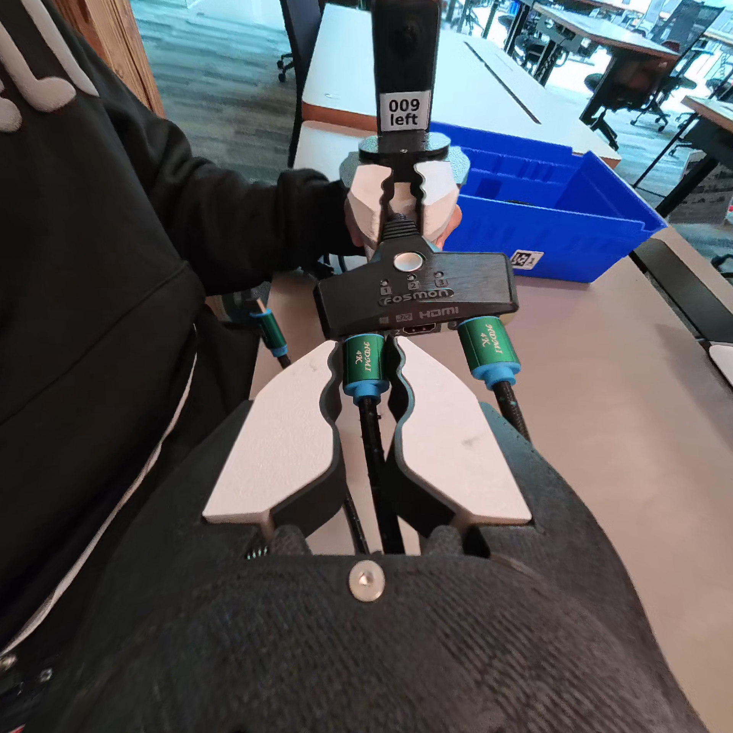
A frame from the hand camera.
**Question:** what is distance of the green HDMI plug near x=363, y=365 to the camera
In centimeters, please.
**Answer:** 13 centimeters.

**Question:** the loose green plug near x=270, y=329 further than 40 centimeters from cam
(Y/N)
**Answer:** N.

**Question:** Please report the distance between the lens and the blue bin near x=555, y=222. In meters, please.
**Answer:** 0.36 meters.

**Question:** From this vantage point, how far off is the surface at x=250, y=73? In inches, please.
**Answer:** 110 inches.

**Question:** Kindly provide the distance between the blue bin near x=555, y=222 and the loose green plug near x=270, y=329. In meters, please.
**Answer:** 0.37 meters.

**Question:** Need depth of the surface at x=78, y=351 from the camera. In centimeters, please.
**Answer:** 21 centimeters.

